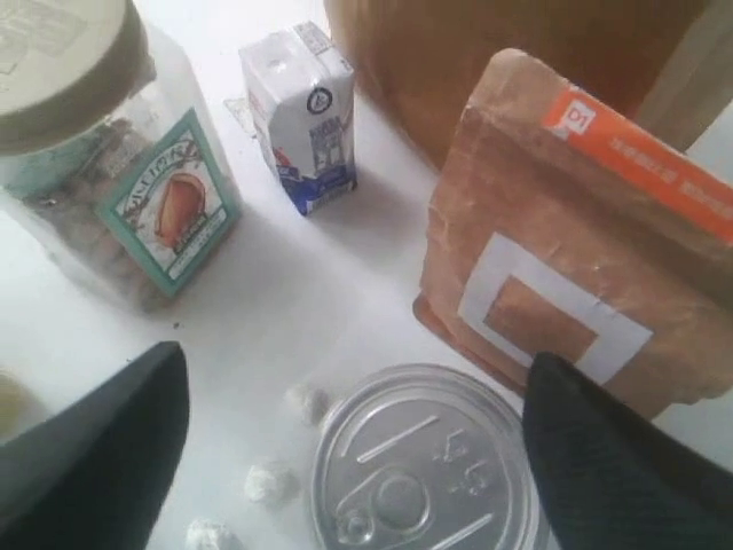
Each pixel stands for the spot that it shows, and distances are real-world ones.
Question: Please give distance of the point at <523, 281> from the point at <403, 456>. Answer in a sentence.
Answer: As the crow flies, the point at <523, 281> to the point at <403, 456> is 4.8 in.

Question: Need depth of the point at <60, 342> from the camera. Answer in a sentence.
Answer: From the lens, the point at <60, 342> is about 13.0 in away.

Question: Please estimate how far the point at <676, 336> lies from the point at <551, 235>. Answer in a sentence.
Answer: Measured point to point, the point at <676, 336> and the point at <551, 235> are 2.1 in apart.

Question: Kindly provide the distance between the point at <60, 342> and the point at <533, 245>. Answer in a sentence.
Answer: In the real scene, the point at <60, 342> and the point at <533, 245> are separated by 10.8 in, point to point.

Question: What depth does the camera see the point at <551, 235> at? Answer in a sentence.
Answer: The estimated depth of the point at <551, 235> from the camera is 8.1 in.

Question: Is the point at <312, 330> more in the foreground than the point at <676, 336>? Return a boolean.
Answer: False

